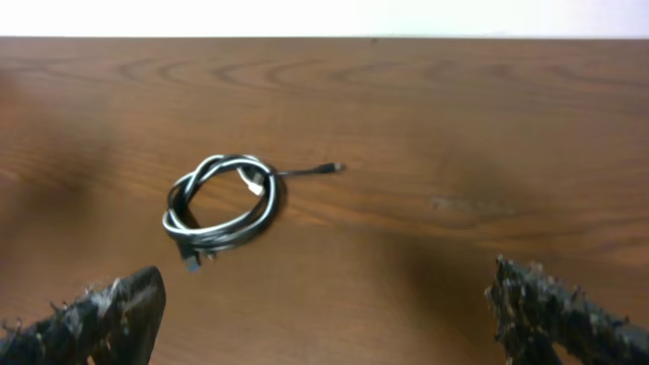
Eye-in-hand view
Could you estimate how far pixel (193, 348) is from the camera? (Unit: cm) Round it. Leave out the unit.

30

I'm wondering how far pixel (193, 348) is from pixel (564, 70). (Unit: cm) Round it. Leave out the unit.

55

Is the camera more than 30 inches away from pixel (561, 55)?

No

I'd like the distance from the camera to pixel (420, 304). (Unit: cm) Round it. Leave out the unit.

29

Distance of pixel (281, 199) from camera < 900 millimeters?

Yes

